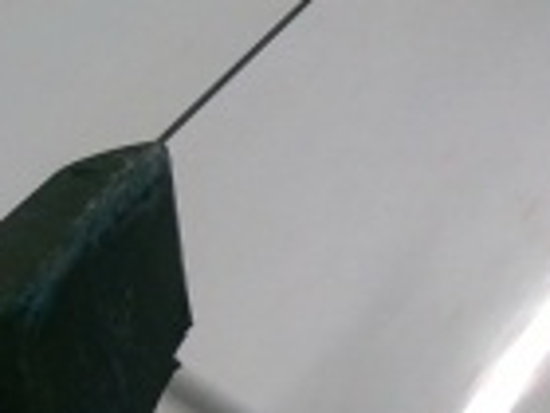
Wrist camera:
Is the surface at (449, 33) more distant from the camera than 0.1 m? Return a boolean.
True
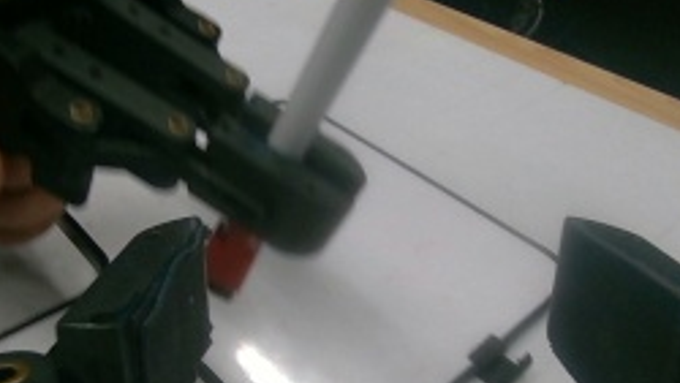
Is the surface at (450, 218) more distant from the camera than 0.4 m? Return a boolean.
False
